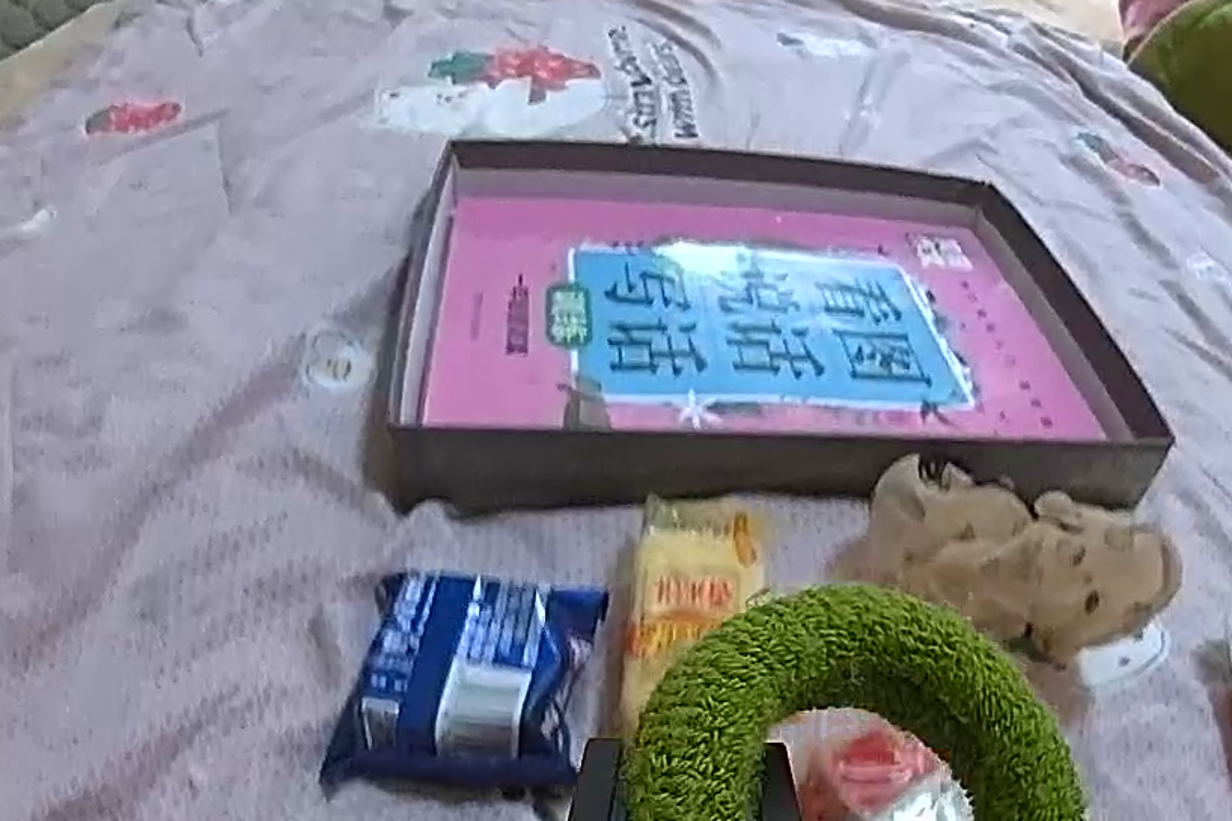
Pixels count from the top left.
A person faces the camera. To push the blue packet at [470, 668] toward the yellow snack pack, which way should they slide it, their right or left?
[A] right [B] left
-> [B] left
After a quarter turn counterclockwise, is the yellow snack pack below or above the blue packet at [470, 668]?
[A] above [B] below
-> [A] above
